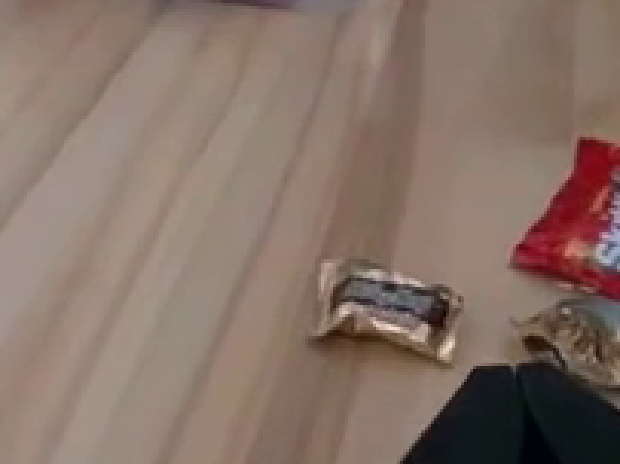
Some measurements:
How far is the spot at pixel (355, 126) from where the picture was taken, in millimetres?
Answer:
About 439 mm.
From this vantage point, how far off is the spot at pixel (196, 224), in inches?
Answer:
About 15.2 in.
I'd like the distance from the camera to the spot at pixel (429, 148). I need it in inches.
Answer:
About 16.8 in.
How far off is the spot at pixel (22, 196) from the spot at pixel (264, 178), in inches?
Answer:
About 3.7 in.
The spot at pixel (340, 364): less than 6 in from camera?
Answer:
No.
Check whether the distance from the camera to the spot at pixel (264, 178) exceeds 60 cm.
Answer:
No.
